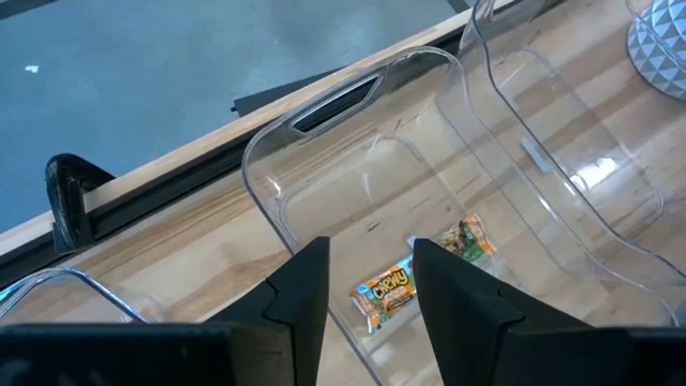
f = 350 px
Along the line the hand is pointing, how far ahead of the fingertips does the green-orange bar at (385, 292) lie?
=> Close to 0.134 meters.
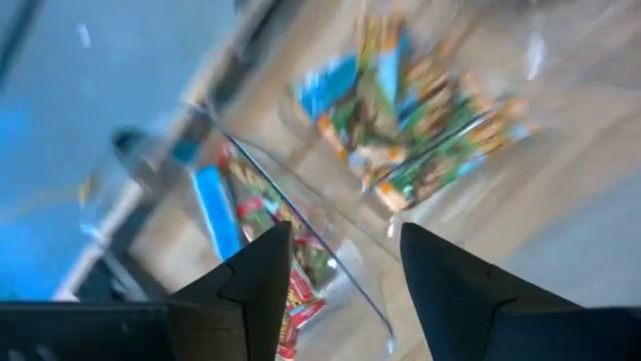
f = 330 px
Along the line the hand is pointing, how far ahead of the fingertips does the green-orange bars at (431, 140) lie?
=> Close to 0.174 meters.
